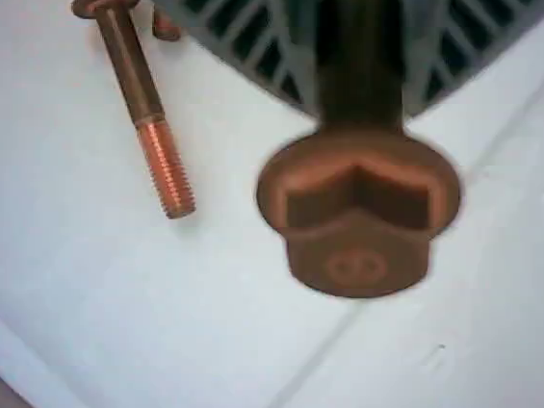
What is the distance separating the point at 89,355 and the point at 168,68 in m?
0.179

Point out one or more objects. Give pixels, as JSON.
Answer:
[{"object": "bolt", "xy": [359, 211]}]

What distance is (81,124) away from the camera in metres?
0.255

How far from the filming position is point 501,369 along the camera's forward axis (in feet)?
0.978

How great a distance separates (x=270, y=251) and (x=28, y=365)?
0.517 feet

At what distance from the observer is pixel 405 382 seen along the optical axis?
28.9 cm

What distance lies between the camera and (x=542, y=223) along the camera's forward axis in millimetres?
297

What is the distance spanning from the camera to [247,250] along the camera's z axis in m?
0.272

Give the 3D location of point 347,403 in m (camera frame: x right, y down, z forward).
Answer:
(0.048, 0.128, 0.284)

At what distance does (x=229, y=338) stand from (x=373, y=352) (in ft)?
0.306

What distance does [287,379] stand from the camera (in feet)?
0.912

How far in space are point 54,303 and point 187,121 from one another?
13.4 centimetres

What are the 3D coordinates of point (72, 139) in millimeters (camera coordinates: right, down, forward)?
(-118, -39, 255)

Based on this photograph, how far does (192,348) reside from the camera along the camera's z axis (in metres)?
0.269

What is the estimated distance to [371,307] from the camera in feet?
0.931
